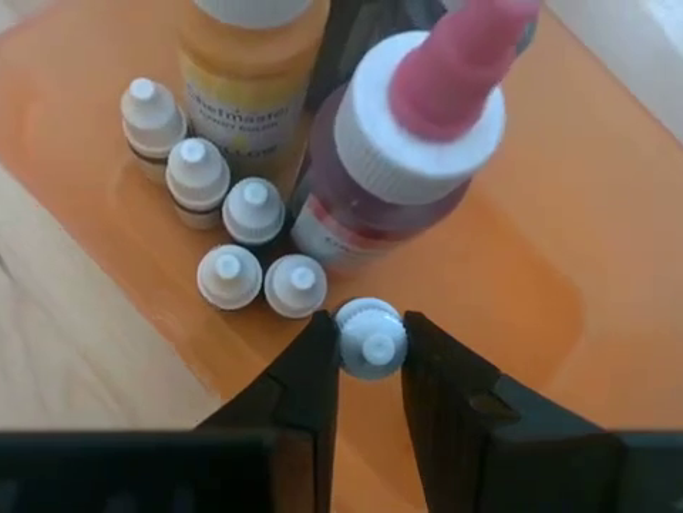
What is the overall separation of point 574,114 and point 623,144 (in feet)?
0.090

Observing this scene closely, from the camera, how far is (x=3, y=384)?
0.132 metres

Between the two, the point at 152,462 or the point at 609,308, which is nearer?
the point at 152,462

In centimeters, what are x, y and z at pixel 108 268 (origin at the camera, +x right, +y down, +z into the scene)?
(-7.4, 0.4, 14.4)

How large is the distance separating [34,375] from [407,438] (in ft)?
0.389

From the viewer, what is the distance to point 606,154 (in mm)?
201

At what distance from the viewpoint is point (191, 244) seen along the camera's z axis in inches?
5.96

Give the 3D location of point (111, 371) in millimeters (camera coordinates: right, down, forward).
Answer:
(-71, 35, 139)

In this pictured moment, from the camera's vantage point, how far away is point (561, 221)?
18.8cm

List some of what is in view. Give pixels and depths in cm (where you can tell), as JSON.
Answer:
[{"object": "orange tray", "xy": [619, 271], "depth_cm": 19.1}, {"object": "yellow bottle", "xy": [252, 64], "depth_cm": 9.7}, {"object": "tiny food coloring bottle", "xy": [372, 339]}, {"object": "pink nozzle", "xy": [443, 89], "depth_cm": 6.5}]

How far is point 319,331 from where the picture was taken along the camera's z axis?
0.088 metres

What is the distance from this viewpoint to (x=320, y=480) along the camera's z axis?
0.224 ft

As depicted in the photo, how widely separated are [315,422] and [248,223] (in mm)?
73

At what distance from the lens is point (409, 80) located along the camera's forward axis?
2.69 inches

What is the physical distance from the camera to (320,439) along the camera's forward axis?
0.065 m

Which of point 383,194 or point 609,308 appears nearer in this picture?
point 383,194

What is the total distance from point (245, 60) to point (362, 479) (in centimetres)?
12.9

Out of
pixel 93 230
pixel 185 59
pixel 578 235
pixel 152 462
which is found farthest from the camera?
pixel 578 235
